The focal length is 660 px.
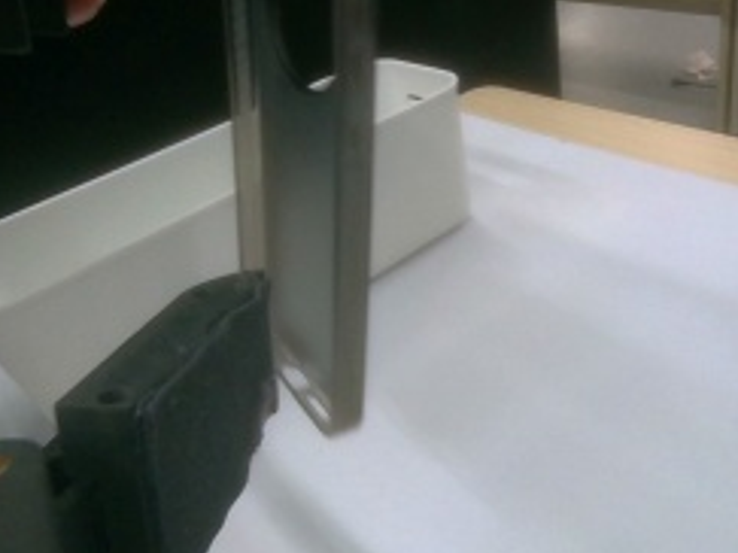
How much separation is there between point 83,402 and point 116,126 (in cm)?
87.7

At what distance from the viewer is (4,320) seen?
297 millimetres

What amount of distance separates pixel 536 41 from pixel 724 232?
3.872ft

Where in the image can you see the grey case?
(308,171)

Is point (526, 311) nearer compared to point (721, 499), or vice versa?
point (721, 499)

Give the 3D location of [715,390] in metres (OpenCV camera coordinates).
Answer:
(0.153, 0.051, 0.274)

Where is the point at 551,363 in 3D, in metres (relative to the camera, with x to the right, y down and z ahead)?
(0.089, 0.042, 0.313)

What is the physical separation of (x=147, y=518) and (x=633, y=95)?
2.356 m

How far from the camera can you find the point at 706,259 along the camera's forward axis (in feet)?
1.126

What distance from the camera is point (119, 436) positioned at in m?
0.067

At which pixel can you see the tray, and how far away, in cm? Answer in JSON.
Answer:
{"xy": [201, 217], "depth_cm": 32.5}

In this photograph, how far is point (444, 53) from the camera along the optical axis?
49.65 inches

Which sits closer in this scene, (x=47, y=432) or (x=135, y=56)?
(x=47, y=432)

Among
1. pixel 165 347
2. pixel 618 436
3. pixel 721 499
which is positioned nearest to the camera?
pixel 165 347

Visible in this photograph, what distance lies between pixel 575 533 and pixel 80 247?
0.988 ft

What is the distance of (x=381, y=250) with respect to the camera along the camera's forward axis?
1.292 ft

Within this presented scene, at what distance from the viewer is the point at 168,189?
16.04 inches

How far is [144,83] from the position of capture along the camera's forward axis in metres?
0.880

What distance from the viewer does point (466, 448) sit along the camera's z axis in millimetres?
288
